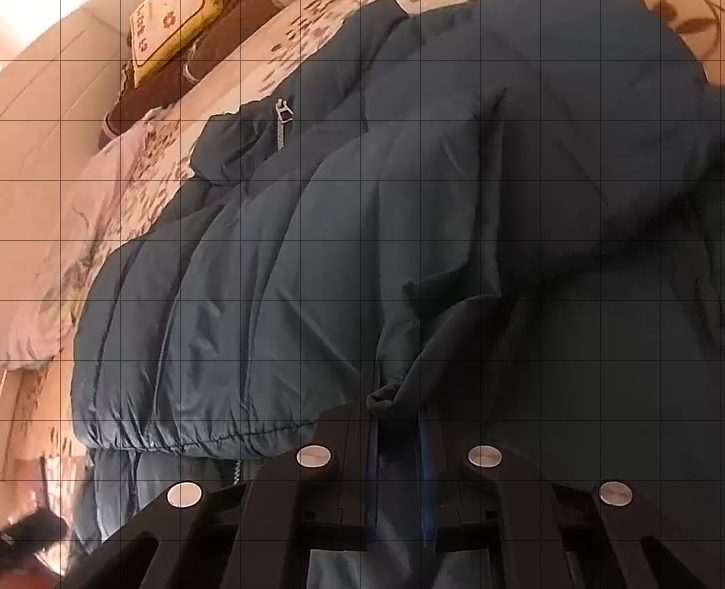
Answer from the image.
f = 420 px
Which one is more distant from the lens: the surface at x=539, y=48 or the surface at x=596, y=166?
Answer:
the surface at x=539, y=48
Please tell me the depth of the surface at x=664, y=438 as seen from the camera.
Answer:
8.9 centimetres
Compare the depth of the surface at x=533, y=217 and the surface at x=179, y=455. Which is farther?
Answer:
the surface at x=179, y=455
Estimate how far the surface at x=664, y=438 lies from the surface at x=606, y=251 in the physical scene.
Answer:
6.2 centimetres
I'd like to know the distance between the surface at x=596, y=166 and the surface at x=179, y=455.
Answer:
23.4 centimetres
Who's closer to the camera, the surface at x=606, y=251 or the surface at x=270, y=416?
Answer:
the surface at x=606, y=251
